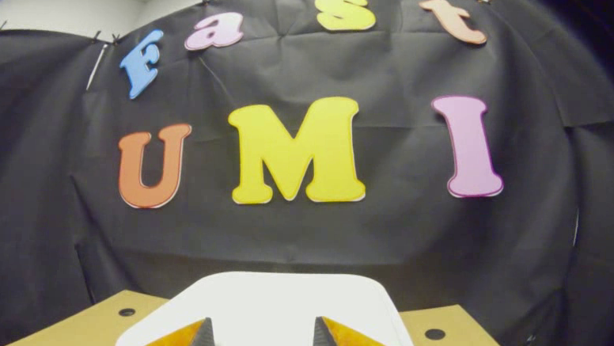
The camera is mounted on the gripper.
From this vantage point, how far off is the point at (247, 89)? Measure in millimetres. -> Estimated at 694 mm.
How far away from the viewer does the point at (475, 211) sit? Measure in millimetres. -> The depth is 538 mm.
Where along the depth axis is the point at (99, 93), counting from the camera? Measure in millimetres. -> It's roughly 792 mm from the lens.
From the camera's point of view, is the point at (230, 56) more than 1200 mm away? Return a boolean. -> False
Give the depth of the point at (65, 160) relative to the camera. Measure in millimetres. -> Looks like 675 mm.
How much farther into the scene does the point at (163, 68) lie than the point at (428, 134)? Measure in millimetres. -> The point at (163, 68) is farther by 185 mm.
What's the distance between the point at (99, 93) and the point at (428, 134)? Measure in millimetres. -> It comes to 1246 mm.
